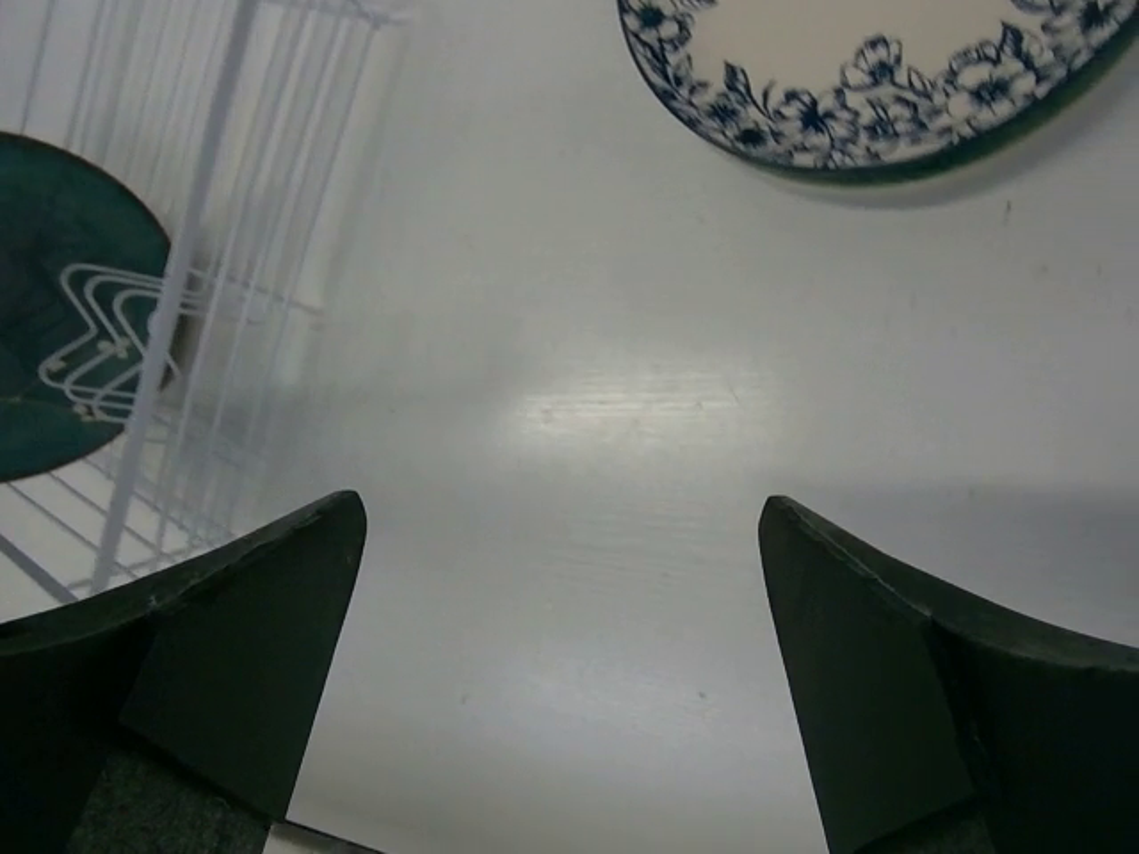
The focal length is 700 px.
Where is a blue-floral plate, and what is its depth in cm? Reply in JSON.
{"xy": [855, 89], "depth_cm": 30.3}
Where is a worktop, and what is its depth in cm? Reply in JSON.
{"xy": [588, 410], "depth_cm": 38.3}
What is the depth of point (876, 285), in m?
0.323
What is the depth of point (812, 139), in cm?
30.4
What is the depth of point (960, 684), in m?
0.069
